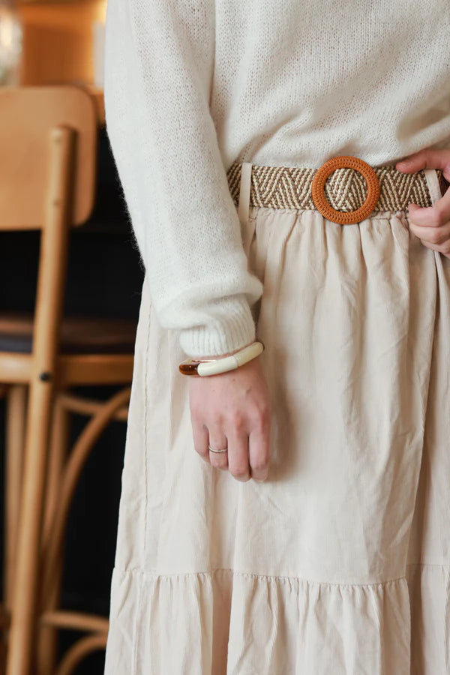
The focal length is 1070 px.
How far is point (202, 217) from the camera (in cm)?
93.4
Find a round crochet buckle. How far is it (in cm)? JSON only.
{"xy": [321, 190], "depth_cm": 98.6}
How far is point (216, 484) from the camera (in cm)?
102.0
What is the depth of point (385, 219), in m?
1.005
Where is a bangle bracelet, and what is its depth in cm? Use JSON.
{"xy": [220, 361], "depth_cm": 93.0}
